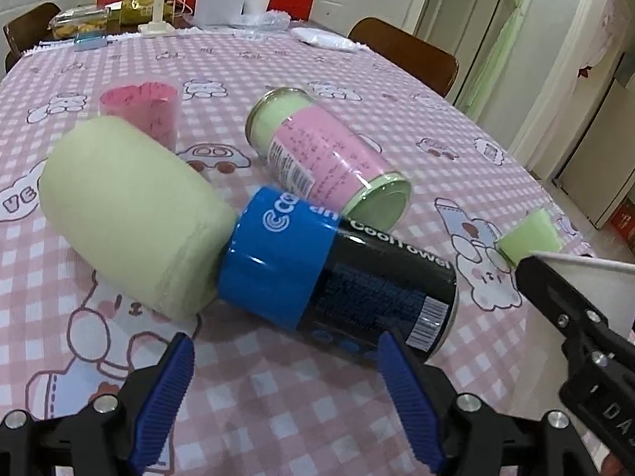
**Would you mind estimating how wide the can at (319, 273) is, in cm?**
5.9 cm

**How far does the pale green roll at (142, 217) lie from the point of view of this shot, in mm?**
132 mm

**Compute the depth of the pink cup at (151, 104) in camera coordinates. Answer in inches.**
7.8 in

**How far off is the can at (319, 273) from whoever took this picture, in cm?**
14.1 cm

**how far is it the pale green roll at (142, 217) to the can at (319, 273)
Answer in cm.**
8.0 cm

